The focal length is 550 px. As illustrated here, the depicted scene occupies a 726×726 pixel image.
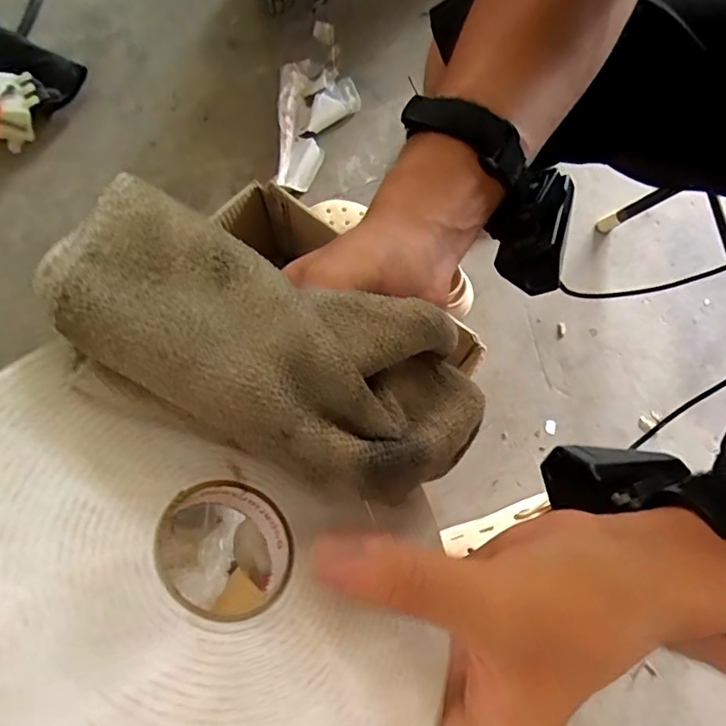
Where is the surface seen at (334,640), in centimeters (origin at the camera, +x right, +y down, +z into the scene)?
(-0.8, 8.3, 16.5)

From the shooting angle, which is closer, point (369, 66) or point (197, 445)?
point (197, 445)

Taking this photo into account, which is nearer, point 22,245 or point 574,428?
point 574,428

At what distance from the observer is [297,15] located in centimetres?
96.9

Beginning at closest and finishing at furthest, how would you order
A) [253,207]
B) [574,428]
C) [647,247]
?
[253,207] < [574,428] < [647,247]

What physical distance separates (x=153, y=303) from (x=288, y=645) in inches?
4.13

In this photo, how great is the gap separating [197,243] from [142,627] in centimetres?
10.8

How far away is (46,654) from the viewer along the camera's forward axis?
0.427 ft

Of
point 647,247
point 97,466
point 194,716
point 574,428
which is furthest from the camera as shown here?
point 647,247

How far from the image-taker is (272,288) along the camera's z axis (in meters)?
0.166

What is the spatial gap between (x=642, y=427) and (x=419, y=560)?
0.812m

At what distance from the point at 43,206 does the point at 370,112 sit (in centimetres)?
63.3

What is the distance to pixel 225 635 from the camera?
15.0 centimetres

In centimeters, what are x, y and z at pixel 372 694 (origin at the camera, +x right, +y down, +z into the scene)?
(0.3, 9.8, 16.3)

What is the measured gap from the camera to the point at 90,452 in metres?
0.158

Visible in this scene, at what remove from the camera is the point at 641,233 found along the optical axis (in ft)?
3.168

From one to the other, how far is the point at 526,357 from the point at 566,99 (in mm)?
649

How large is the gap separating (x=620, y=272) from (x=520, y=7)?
0.787 metres

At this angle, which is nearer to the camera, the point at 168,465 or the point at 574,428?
the point at 168,465

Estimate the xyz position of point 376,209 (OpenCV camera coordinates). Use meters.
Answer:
(0.006, -0.067, 0.239)

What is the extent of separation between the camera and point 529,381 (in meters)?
0.870

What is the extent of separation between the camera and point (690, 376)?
3.046ft

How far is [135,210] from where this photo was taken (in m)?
0.164
